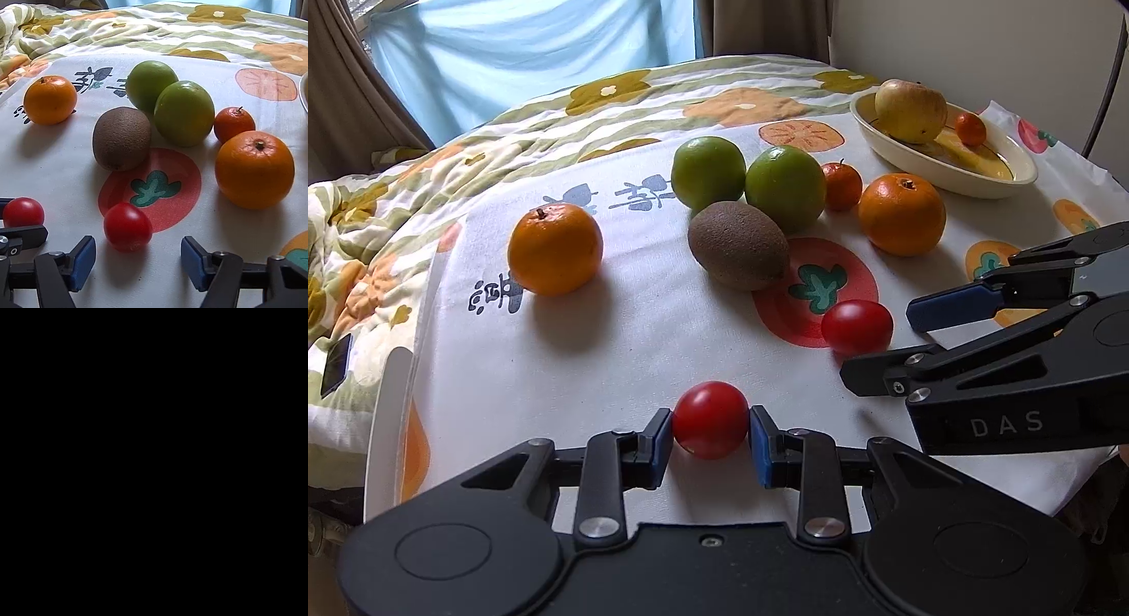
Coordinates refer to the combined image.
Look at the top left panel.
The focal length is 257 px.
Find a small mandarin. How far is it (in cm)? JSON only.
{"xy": [234, 124], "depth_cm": 19.8}
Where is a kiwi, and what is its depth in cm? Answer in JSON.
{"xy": [121, 143], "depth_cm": 19.6}
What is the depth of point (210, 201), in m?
0.185
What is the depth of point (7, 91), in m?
0.328
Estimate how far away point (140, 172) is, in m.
0.212
